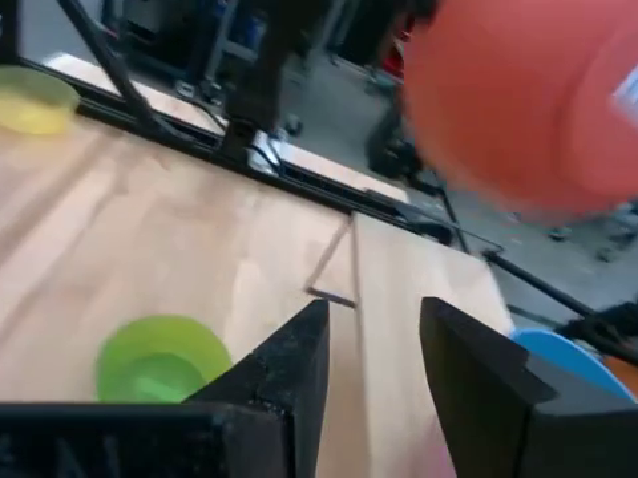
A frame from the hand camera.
(1) To line the hand up with the green bowl near (162, 356), how far left or right, and how far up or down? Reply in plain English.
Solution: It needs 17.9 centimeters to the left and 20.4 centimeters down.
(2) Tell me how far into the scene the green bowl near (162, 356) sits, measured from the camera. Reply in plain English.
Solution: The camera is 43.6 centimeters from the green bowl near (162, 356).
